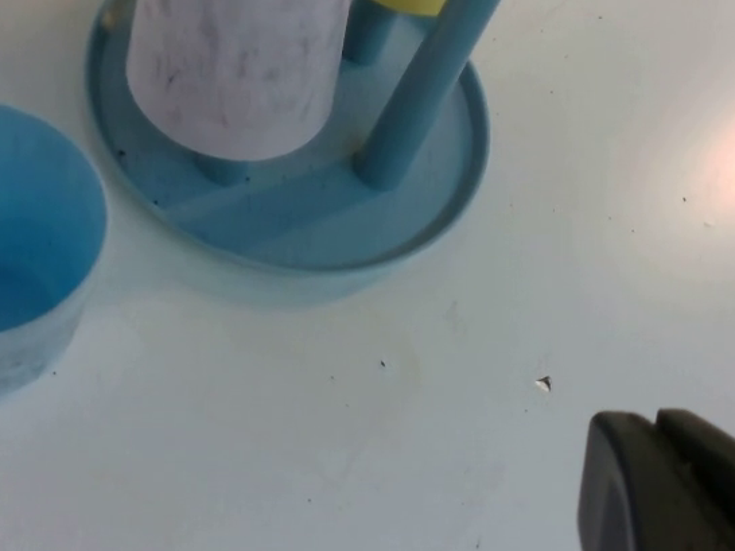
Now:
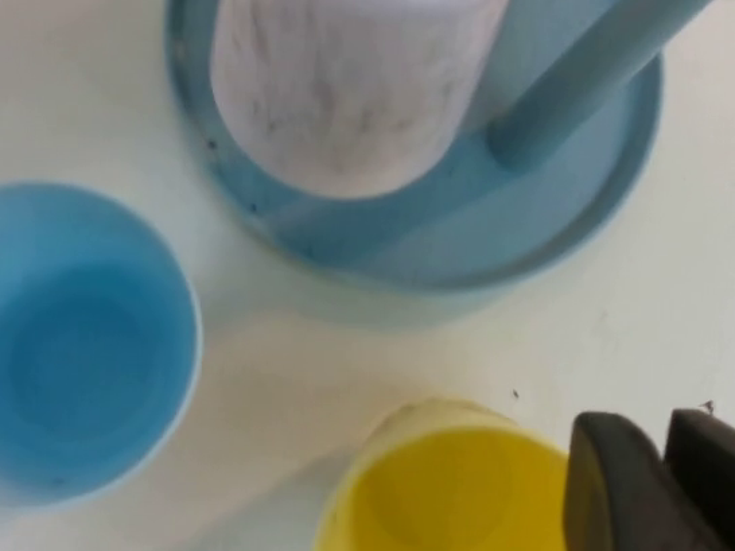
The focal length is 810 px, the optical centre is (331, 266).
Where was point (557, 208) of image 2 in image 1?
[413, 217]
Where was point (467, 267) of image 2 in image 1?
[339, 259]
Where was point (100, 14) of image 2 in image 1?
[29, 52]
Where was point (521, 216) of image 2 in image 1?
[383, 222]
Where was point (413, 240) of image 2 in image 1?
[294, 236]
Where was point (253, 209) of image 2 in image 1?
[155, 206]
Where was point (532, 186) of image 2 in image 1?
[392, 200]
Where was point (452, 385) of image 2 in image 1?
[327, 354]
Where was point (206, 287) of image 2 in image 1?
[110, 268]
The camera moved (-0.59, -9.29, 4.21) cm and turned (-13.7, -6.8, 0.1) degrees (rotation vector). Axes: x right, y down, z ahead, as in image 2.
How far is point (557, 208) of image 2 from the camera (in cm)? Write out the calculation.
Same point in image 1: (413, 217)
Lens distortion: small
Without the rotation = (413, 217) rotated by (13.7, 6.8, -0.1) degrees = (518, 12)
Parallax in y = 12 - 208 = -196 px
Pixels from centre = 12 - 266 = -254 px
Depth = (focal length * move down - pixels from centre * move ahead) / parallax = (810 * (-9.29) - (-254) * 4.21) / (-196) = (-7524.9 - (-1069.34)) / (-196) = -6455.56 / (-196) = 32.9 cm
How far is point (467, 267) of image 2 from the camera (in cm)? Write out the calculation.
Same point in image 1: (339, 259)
Lens distortion: small
Without the rotation = (339, 259) rotated by (13.7, 6.8, -0.1) degrees = (438, 60)
Parallax in y = 60 - 267 = -207 px
Pixels from centre = 60 - 266 = -206 px
Depth = (focal length * move down - pixels from centre * move ahead) / parallax = (810 * (-9.29) - (-206) * 4.21) / (-207) = (-7524.9 - (-867.26)) / (-207) = -6657.64 / (-207) = 32.2 cm
